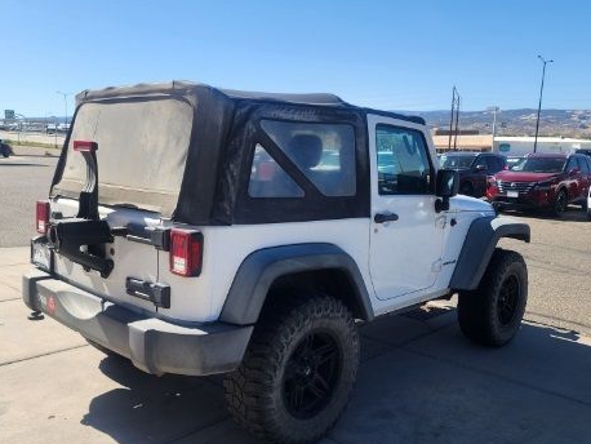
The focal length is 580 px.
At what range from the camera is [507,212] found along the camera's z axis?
15.9 meters

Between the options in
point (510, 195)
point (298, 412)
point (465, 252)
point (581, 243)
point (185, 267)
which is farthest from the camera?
point (510, 195)

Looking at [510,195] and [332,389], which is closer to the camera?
[332,389]

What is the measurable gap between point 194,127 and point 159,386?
1961mm

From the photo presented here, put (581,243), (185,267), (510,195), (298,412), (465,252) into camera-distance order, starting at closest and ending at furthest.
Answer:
(185,267) < (298,412) < (465,252) < (581,243) < (510,195)

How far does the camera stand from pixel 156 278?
2.97 meters

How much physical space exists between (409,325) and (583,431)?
2146mm

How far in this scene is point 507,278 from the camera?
5.07 m

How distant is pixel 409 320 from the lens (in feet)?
18.9

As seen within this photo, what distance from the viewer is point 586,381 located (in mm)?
4384

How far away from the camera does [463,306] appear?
498 centimetres

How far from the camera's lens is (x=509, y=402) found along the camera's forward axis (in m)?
3.99

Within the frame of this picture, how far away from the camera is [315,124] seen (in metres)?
3.37

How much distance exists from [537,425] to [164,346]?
2441 millimetres

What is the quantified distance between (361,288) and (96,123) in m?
1.99

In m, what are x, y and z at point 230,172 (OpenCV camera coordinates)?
(-0.33, -0.25, 2.92)

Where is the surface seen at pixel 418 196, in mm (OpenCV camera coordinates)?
(862, -175, 4108)

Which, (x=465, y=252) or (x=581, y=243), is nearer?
(x=465, y=252)

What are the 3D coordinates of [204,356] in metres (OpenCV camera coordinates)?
(-0.43, 0.63, 2.71)

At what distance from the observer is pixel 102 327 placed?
10.1ft

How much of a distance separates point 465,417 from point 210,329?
192 cm

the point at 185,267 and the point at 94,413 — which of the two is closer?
the point at 185,267

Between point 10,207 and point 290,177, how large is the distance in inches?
456
